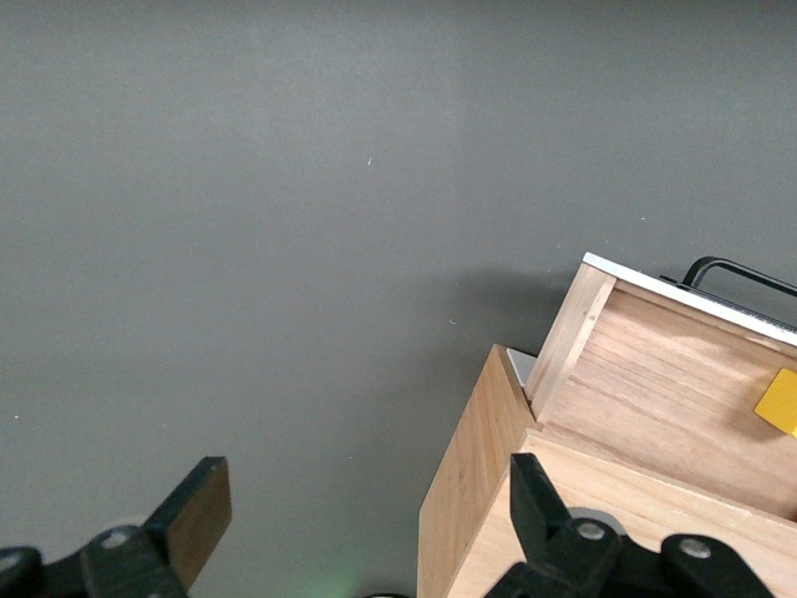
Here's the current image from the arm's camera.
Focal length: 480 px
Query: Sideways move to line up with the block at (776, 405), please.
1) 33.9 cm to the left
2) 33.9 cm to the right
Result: 2
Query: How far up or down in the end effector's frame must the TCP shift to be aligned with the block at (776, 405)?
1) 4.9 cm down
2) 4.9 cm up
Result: 1
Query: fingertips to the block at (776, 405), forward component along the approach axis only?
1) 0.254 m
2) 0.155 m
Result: 1
